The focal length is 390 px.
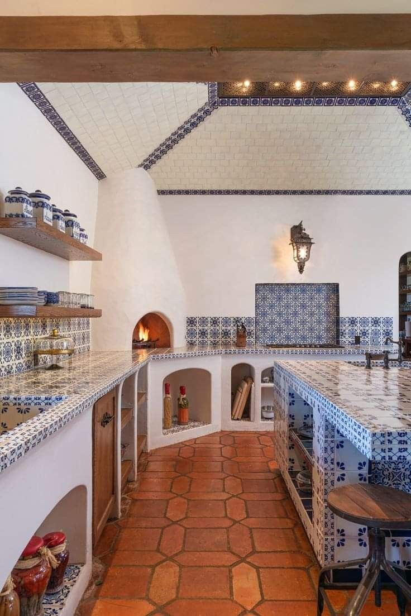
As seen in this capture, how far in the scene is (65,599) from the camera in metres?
1.80

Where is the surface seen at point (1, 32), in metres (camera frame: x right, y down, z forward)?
(-1.07, -1.44, 2.04)

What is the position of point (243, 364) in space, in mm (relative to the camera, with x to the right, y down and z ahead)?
(531, 782, 5406)

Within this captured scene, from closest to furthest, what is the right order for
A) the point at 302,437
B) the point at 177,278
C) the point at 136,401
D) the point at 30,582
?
the point at 30,582, the point at 302,437, the point at 136,401, the point at 177,278

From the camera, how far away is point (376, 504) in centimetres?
163

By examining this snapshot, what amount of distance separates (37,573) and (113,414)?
3.80ft

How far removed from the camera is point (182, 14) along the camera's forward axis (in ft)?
6.72

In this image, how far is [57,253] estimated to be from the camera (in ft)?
11.4

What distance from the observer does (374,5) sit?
2.04 metres

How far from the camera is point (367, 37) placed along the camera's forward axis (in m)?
2.05

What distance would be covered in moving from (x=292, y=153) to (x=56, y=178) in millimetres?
2883

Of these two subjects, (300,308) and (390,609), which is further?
(300,308)

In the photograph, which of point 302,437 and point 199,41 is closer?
point 199,41

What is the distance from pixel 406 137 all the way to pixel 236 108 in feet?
6.90

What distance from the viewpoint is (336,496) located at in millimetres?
1696

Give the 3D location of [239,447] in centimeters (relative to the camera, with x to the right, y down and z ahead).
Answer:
(37, 153, 429)

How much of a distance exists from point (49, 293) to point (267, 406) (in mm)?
3392

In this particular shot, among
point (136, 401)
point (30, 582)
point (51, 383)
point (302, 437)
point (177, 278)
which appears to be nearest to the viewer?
point (30, 582)

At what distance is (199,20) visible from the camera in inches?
80.7

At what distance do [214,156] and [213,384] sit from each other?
285 cm

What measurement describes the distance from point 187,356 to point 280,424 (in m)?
1.54

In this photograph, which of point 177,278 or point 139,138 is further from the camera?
point 177,278

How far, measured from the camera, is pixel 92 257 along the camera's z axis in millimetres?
3682
